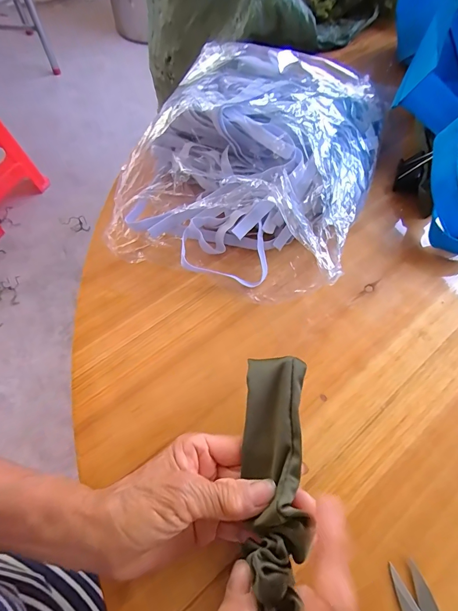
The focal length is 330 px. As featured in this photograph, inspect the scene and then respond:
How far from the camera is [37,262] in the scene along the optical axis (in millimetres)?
1266

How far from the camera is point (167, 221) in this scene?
13.56 inches

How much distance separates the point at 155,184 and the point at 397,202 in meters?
0.274

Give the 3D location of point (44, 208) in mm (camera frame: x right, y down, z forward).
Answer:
(-737, -386, 1337)

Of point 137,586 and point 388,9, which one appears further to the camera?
point 388,9

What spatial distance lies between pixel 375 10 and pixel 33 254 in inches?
49.63

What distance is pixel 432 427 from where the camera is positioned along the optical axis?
273 mm

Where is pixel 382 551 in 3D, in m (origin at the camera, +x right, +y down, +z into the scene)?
(0.107, 0.171, 0.233)

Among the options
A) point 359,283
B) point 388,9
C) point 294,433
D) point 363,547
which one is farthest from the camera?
point 388,9

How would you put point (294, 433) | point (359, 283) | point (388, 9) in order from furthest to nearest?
point (388, 9)
point (359, 283)
point (294, 433)

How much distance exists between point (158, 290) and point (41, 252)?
1167 mm

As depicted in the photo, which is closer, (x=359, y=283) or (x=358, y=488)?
(x=358, y=488)

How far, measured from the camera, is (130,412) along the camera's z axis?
27.5 centimetres

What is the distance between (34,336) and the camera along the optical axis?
110.6cm

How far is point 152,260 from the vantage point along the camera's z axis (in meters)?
0.343

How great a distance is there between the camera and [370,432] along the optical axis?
27.1cm

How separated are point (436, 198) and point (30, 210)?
1432 mm

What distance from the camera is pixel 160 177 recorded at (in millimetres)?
334

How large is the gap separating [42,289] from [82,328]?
1.049 metres

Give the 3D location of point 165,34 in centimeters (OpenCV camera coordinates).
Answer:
(-11.1, -47.6, 58.9)

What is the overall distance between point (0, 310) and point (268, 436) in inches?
49.79

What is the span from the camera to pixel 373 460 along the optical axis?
0.262 meters

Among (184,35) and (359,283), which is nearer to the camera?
(359,283)
